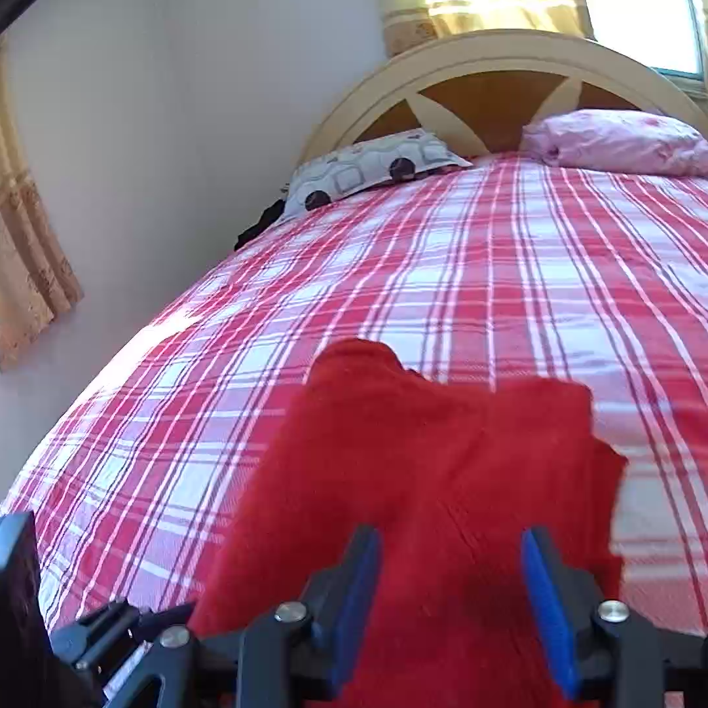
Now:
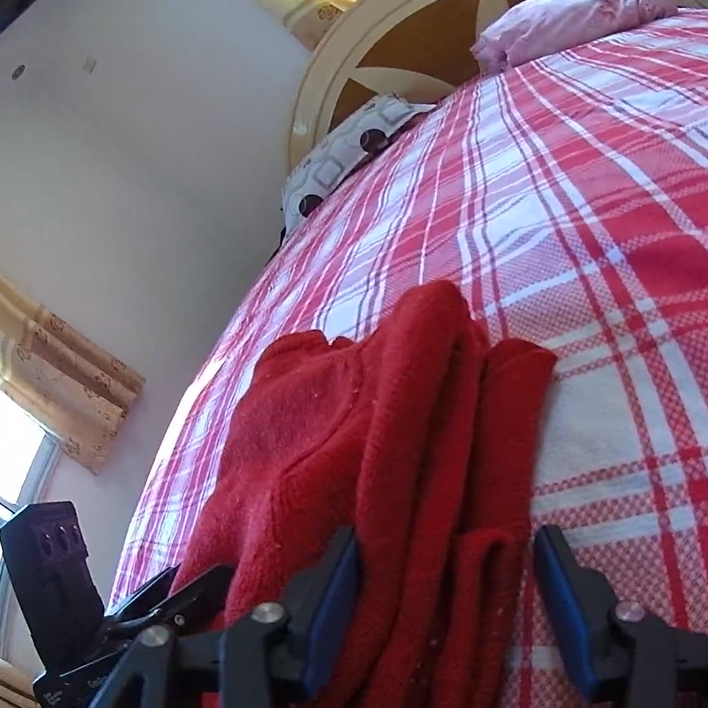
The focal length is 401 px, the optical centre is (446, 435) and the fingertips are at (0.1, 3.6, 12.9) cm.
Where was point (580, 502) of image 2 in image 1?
[638, 553]
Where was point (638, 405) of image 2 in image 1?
[675, 506]
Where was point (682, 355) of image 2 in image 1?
[702, 485]
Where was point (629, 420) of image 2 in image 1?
[670, 513]
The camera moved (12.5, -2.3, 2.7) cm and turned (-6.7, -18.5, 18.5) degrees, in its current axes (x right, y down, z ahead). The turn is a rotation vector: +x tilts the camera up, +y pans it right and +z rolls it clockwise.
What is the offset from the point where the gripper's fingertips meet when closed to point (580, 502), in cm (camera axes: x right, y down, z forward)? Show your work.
Match in image 1: (638, 553)
Lens distortion: too large to triangulate
Estimated depth ≈ 11.3 cm
Right of the camera ≈ 4.0 cm
Down from the camera ≈ 2.0 cm
Offset = (right, down, depth) - fingertips = (4.0, 2.0, 11.3) - (0.1, 3.6, 12.9) = (3.9, -1.6, -1.6) cm
If I closed now, would that point be between the fingertips? no
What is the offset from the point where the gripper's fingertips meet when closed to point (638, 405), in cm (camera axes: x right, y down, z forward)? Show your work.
Match in image 1: (675, 506)
Lens distortion: too large to triangulate
Estimated depth ≈ 11.6 cm
Right of the camera ≈ 6.1 cm
Down from the camera ≈ -1.0 cm
Offset = (right, down, depth) - fingertips = (6.1, -1.0, 11.6) - (0.1, 3.6, 12.9) = (6.0, -4.6, -1.3) cm
If I closed now, would that point be between the fingertips? no
